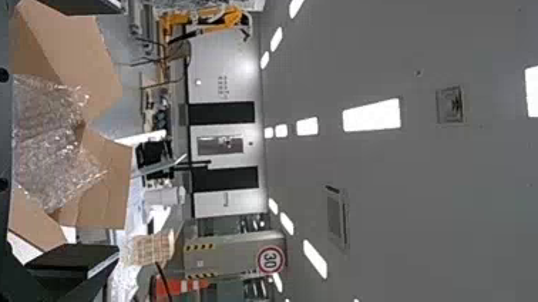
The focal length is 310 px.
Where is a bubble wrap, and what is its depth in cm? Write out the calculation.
Position in the image: (57, 170)
Edges: (59, 86), (59, 207)
Span in pixels = 207 − 86 = 121 px
Physical span ≈ 13.4 cm
Distance from the camera = focal length × physical span ÷ span in pixels = 310 × 13.4 ÷ 121 = 34.3 cm
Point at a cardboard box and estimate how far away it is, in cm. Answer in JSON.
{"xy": [60, 53], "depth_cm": 33.1}
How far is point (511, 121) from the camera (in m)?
1.718
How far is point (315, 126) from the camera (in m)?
5.260
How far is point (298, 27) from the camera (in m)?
5.951
